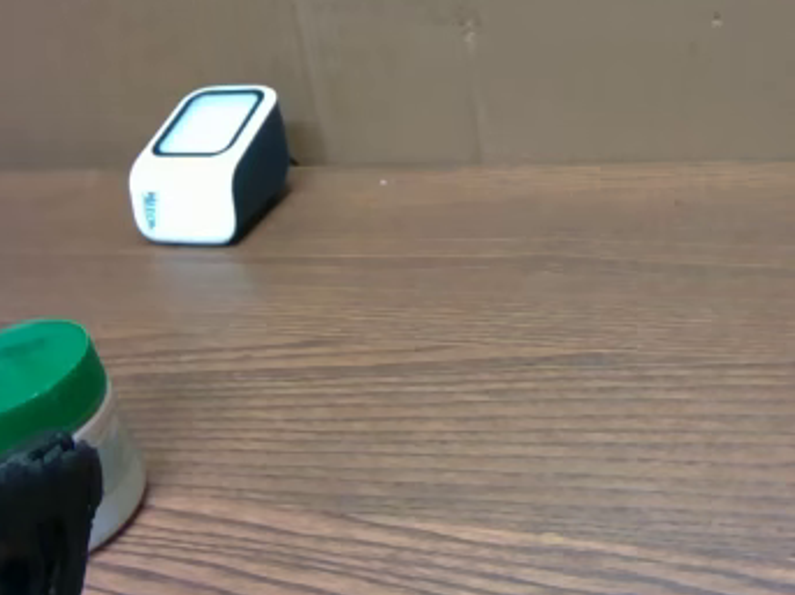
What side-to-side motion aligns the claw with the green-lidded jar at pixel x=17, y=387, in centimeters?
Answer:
left by 18 centimeters
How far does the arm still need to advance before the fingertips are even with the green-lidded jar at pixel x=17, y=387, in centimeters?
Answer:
approximately 16 centimeters
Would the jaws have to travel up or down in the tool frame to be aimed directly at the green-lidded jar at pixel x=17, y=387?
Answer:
down
